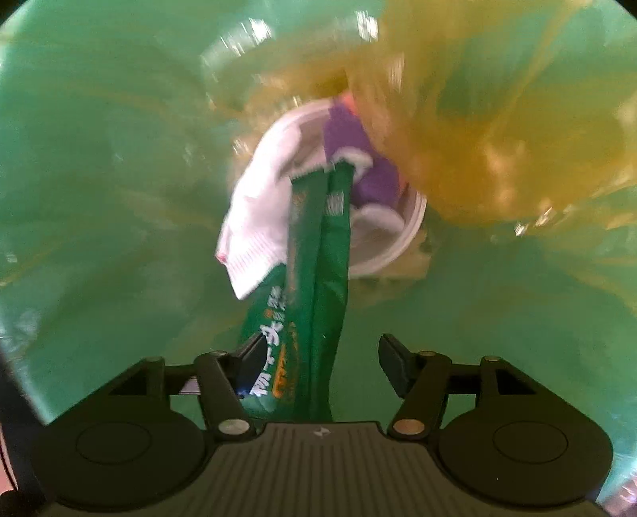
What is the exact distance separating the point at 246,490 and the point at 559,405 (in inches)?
3.00

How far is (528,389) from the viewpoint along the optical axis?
65 millimetres

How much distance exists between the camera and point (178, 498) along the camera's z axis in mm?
34

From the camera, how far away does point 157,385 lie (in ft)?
0.22

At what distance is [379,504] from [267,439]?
0.03 meters

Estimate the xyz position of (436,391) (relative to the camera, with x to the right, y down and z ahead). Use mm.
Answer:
(30, 32, 70)

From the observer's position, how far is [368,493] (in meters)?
0.04

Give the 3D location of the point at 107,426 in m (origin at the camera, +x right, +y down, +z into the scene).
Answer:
(-0.048, 0.034, 0.046)

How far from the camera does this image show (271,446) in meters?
0.05

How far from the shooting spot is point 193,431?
52 mm

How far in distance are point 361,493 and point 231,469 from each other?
0.078 ft

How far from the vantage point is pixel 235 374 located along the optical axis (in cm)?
9.1

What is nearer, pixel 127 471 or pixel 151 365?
pixel 127 471

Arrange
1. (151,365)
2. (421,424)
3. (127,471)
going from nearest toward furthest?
(127,471), (421,424), (151,365)

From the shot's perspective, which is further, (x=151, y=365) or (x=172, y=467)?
(x=151, y=365)

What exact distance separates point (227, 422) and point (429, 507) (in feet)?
0.15

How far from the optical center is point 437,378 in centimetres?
7.6

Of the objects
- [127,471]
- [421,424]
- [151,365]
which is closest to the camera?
[127,471]

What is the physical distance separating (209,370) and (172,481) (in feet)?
0.14

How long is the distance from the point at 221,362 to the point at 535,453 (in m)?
0.09

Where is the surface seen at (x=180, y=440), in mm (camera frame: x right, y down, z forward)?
(-29, 35, 48)

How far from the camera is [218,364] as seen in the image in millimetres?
86

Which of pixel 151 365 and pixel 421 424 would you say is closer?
pixel 421 424
